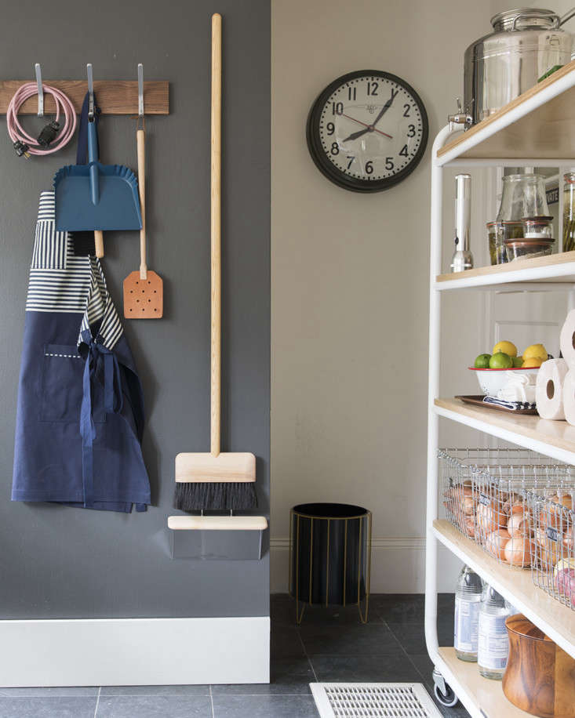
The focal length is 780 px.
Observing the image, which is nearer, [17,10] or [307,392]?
[17,10]

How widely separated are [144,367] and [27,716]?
3.33 ft

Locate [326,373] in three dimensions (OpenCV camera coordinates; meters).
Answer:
(0.16, 0.06, 3.19)

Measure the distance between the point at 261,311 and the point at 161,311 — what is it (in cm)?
30

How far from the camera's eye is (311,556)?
2875 millimetres

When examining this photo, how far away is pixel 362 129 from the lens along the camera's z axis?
3094 mm

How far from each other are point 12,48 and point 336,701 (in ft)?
6.89

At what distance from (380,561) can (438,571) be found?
0.81 feet

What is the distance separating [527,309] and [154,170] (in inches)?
61.1

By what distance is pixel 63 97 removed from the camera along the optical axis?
2.25 meters

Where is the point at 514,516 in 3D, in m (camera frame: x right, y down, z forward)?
(0.55, 0.38, 1.90)

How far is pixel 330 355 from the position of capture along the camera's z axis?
10.5ft

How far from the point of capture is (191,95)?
2307mm

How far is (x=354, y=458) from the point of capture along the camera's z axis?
3211 millimetres

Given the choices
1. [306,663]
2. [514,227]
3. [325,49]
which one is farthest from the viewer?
[325,49]

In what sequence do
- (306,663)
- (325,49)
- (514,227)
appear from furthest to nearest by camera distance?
(325,49)
(306,663)
(514,227)

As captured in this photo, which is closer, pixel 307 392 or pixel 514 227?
pixel 514 227

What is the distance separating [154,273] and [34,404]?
1.69ft

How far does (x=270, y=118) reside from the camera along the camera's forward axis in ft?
7.62

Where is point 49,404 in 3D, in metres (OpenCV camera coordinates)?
(-0.70, 0.13, 2.29)

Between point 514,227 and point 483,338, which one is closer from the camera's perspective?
point 514,227

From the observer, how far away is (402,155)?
3.10 metres

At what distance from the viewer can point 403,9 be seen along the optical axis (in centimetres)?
311
